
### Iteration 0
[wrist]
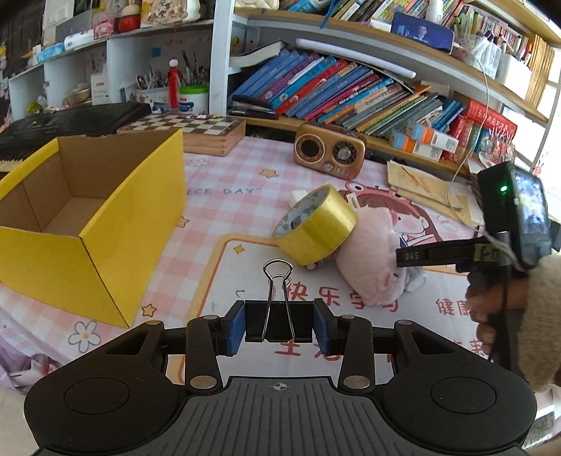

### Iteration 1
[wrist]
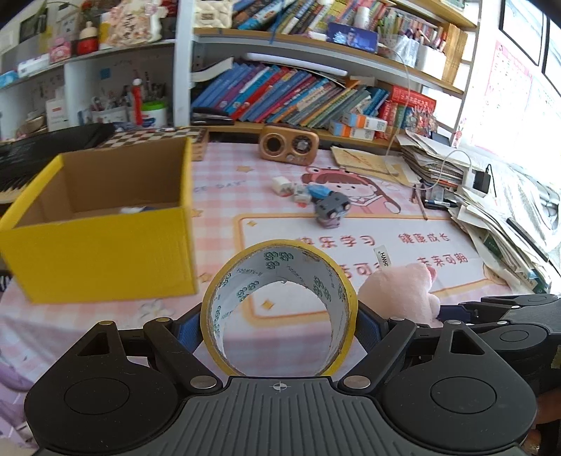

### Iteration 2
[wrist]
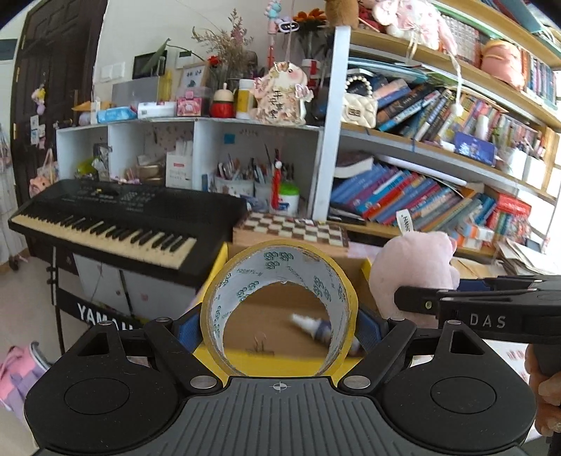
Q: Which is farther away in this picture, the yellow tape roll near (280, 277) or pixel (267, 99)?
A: pixel (267, 99)
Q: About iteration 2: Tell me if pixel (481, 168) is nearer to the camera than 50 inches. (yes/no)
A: yes
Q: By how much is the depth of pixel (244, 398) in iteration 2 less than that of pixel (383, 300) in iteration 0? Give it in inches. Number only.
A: 7.9
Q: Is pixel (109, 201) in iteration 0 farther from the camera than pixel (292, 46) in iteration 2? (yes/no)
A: no
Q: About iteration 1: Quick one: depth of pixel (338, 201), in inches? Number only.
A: 16.1
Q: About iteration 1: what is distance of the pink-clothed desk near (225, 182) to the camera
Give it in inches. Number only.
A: 19.8
